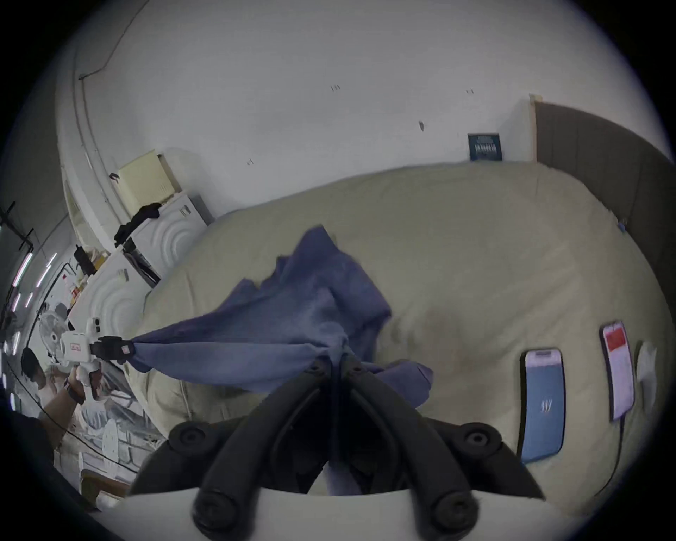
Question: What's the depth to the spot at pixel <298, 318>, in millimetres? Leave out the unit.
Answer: 328

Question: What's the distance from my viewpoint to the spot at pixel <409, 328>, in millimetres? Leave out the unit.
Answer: 273

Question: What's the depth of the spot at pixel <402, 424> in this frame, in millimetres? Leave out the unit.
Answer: 50

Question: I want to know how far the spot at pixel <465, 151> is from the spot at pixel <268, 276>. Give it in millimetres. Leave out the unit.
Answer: 1012

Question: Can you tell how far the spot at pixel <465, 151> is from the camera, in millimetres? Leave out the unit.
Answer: 723

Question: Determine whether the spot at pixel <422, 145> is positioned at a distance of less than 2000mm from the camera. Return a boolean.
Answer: true

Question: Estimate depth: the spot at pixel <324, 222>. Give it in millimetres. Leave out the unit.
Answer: 604

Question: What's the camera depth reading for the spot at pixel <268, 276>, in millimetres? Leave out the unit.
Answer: 480

